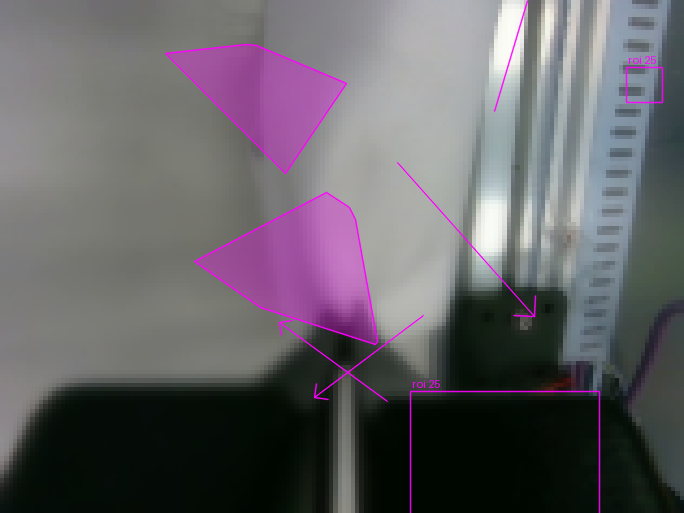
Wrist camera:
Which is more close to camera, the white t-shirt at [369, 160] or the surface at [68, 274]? the white t-shirt at [369, 160]
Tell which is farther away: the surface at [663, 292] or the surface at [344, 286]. the surface at [663, 292]
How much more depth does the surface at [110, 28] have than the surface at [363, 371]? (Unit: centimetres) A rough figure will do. 7 cm
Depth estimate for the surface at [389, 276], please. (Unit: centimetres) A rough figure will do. 15 cm
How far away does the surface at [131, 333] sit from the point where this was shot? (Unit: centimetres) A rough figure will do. 19 cm
